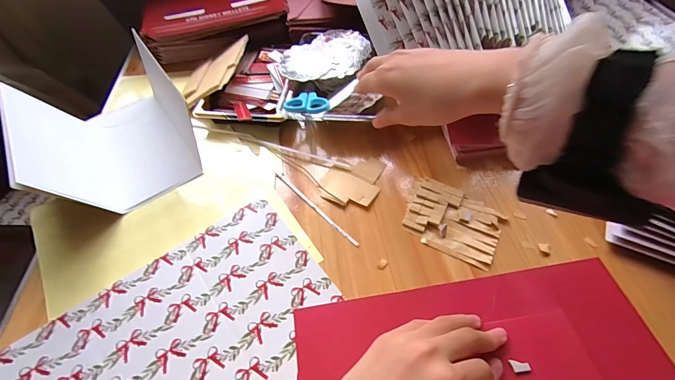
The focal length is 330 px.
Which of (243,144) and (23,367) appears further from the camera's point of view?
(243,144)

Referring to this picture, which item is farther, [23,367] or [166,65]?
[166,65]

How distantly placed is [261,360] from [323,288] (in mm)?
70

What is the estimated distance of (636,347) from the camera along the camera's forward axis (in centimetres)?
23.4

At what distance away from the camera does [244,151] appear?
14.96 inches

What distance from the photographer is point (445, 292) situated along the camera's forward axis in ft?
0.886

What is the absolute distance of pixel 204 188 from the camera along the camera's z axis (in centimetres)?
34.9

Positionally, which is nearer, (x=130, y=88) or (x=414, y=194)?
(x=414, y=194)

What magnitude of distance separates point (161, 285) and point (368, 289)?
176mm

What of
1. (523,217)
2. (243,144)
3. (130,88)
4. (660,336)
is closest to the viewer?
(660,336)

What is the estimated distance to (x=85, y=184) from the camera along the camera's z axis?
1.617 feet

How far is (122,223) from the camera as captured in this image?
1.059 ft

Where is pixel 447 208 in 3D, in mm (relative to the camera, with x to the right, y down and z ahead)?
(104, 17, 316)

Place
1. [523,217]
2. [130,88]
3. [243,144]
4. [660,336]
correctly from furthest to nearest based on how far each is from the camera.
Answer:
[130,88] → [243,144] → [523,217] → [660,336]

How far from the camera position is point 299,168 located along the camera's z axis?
358 millimetres

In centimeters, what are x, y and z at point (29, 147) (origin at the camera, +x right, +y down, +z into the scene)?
(-41.2, -5.7, 44.4)

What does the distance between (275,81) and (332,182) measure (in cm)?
17.1

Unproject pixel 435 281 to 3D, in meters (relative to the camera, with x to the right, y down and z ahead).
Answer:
(0.082, 0.076, 0.276)

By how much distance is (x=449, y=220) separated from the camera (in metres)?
0.309

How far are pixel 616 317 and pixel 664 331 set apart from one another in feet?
0.100

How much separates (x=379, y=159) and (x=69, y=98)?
71.1cm

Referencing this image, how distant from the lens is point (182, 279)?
0.287 m

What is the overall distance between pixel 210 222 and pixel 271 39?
0.293 metres
